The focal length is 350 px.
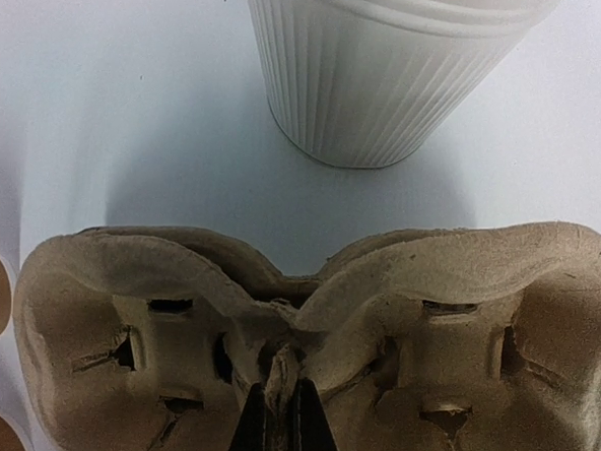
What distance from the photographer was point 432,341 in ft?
0.434

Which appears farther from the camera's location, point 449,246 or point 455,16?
point 449,246

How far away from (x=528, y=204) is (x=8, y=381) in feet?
1.299

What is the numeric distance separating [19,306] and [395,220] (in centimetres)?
19.0

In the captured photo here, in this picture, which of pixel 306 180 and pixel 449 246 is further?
pixel 306 180

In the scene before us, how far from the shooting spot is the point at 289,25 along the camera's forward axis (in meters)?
0.087

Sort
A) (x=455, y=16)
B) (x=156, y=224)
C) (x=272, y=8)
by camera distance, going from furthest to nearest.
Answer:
(x=156, y=224) → (x=272, y=8) → (x=455, y=16)

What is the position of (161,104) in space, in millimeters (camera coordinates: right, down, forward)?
(-88, -78, 202)

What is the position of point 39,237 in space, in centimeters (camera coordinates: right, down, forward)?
(-18.0, 0.9, 19.4)

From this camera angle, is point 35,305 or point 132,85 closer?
point 35,305

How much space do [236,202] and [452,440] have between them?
164 millimetres

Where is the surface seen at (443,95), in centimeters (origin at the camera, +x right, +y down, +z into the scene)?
(4.9, -4.4, 10.6)

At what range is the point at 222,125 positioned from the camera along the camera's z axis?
0.200m

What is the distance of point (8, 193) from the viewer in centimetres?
19.7

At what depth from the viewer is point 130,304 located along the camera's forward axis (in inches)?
5.29

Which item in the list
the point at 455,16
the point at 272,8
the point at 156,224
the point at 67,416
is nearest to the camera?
the point at 455,16

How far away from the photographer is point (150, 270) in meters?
0.099

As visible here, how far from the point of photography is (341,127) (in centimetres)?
13.9

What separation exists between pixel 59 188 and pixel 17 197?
4.3 cm

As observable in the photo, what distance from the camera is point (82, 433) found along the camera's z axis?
10.7 cm

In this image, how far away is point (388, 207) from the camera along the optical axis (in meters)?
0.196

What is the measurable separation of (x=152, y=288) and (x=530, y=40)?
0.992ft

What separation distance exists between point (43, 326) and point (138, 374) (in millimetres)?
50
